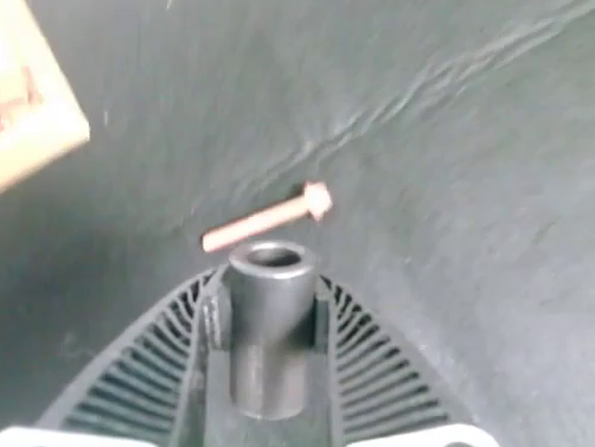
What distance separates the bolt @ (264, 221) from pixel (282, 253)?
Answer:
0.174 meters
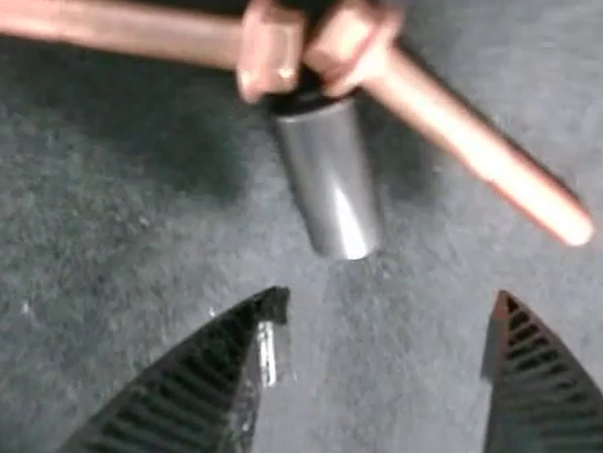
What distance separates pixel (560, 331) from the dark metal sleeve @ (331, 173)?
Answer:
0.086 meters
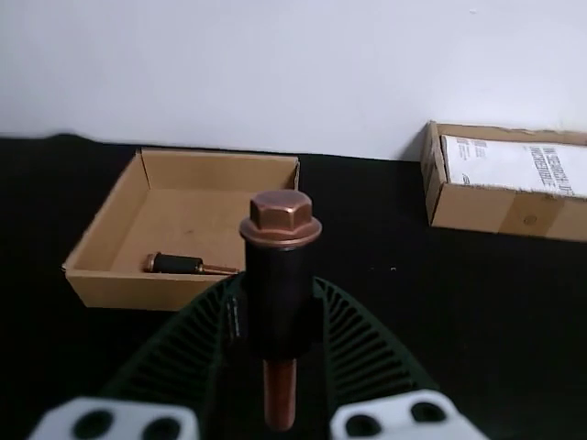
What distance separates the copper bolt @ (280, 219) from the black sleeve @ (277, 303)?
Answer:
0.024 meters
